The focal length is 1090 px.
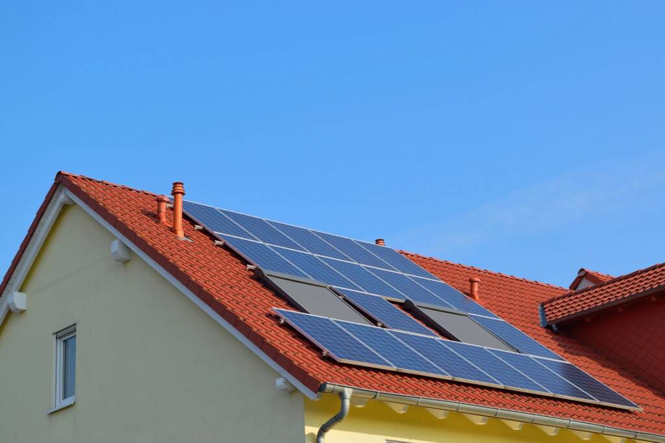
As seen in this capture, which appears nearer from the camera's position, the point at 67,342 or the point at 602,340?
the point at 67,342

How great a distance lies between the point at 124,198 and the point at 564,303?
29.9 feet

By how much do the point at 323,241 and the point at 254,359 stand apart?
6.04 m

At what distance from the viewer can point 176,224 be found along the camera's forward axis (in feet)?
56.8

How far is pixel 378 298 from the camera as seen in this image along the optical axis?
17.0 metres

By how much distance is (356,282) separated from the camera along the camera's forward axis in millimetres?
17500

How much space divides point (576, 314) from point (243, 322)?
9342 mm

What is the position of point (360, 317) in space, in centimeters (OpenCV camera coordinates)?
(41, 138, 1561)

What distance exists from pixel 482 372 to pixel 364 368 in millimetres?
2387

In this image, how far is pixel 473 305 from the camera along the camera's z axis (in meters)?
19.6

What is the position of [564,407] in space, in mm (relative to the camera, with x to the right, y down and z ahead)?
(3355, 2684, 15695)

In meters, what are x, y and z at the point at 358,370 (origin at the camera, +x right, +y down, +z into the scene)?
(0.32, 1.87, 13.61)

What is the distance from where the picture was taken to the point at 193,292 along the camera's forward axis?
1485cm

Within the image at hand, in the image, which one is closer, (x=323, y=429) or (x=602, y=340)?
(x=323, y=429)

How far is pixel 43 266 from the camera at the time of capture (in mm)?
18750

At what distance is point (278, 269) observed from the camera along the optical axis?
1659cm

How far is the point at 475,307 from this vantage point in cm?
1953

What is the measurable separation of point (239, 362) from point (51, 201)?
628 centimetres

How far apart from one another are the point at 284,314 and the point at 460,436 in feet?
9.46

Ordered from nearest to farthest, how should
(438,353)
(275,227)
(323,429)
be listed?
(323,429) → (438,353) → (275,227)

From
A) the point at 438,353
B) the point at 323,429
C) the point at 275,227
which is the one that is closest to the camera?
the point at 323,429

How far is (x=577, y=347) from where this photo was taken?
20766mm

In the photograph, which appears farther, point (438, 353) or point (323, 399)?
point (438, 353)
